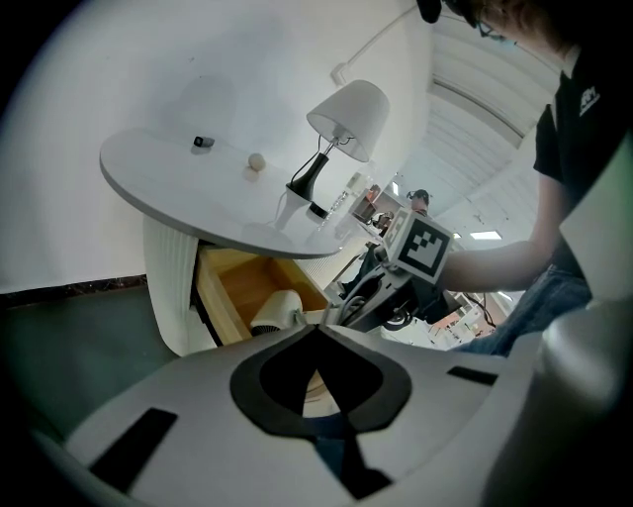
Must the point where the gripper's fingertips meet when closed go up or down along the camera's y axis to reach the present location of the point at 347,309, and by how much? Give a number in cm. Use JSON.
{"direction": "down", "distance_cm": 3.3}

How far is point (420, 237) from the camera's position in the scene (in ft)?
0.48

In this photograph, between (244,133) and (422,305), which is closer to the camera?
(422,305)

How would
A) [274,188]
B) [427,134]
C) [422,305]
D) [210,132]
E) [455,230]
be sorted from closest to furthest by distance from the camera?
[422,305] < [274,188] < [210,132] < [427,134] < [455,230]

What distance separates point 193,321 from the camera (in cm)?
28.1

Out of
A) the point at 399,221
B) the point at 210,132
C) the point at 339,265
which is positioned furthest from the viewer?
the point at 339,265

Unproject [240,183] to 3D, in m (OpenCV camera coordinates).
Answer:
(-0.132, -0.122, 0.225)

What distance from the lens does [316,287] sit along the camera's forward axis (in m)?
0.37

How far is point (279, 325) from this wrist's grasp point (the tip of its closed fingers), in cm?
10.6

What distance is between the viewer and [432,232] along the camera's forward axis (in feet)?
0.46

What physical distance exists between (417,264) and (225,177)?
30.1cm

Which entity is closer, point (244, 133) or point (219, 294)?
point (219, 294)

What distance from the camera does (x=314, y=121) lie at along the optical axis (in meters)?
0.38

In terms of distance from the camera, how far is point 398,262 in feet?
0.51

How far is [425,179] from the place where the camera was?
286.9 cm

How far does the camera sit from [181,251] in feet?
0.60

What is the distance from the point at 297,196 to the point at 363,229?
1.742ft

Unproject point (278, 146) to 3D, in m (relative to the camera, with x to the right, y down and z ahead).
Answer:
(-0.191, -0.531, 0.622)

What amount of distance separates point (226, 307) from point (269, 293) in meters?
0.20

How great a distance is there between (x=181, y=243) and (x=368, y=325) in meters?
0.30

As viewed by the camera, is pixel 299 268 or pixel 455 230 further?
pixel 455 230

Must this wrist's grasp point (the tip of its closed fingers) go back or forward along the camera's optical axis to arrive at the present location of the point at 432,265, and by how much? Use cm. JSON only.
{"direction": "forward", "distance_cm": 3.3}

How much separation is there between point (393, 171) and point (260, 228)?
227.8 cm

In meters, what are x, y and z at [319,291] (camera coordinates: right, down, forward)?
(0.006, 0.092, 0.361)

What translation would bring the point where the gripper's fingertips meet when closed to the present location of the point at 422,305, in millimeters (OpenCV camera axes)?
(123, 10, 47)

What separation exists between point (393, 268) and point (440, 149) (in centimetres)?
315.4

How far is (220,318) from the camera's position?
20.0 centimetres
